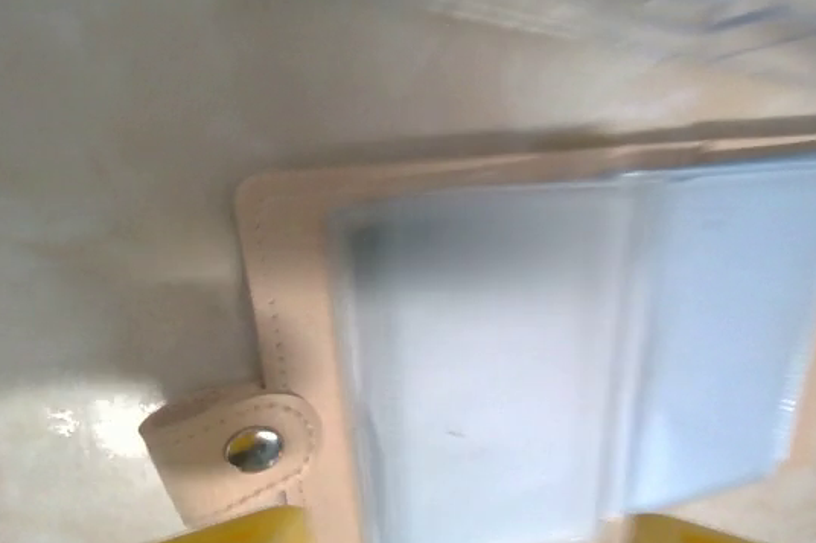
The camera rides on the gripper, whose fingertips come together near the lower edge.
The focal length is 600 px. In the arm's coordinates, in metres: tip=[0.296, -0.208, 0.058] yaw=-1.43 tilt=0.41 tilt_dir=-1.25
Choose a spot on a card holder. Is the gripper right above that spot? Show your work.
Card holder: pixel (379, 429)
Where the gripper would land: (393, 415)
Error right in the picture ≈ -0.003 m
Error up in the picture ≈ -0.003 m
Picture right, in the arm's axes = (cos(yaw), sin(yaw)) = (cos(-1.43), sin(-1.43)) = (0.140, -0.990)
Picture up, in the arm's axes = (-sin(yaw), cos(yaw)) = (0.990, 0.140)
Move = error right · picture right + error up · picture up = -0.003 · (0.140, -0.990) + (-0.003) · (0.990, 0.140) = (-0.003, 0.003) m
Goal = tip + move = (0.296, -0.208) + (-0.003, 0.003) = (0.293, -0.205) m
Distance to move = √((-0.003)² + 0.003²) = 0.004 m
Lined up (within 0.02 m)? 0.004 < 0.02, so yes
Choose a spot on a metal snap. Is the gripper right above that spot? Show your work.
Metal snap: pixel (255, 449)
Where the gripper would land: (393, 415)
Error right in the picture ≈ -0.029 m
Error up in the picture ≈ 0.001 m
Picture right, in the arm's axes = (cos(yaw), sin(yaw)) = (cos(-1.43), sin(-1.43)) = (0.140, -0.990)
Picture up, in the arm's axes = (-sin(yaw), cos(yaw)) = (0.990, 0.140)
Move = error right · picture right + error up · picture up = -0.029 · (0.140, -0.990) + 0.001 · (0.990, 0.140) = (-0.003, 0.029) m
Goal = tip + move = (0.296, -0.208) + (-0.003, 0.029) = (0.293, -0.179) m
Distance to move = √((-0.003)² + 0.029²) = 0.029 m
Lined up (within 0.02 m)? 0.029 ≥ 0.02, so no
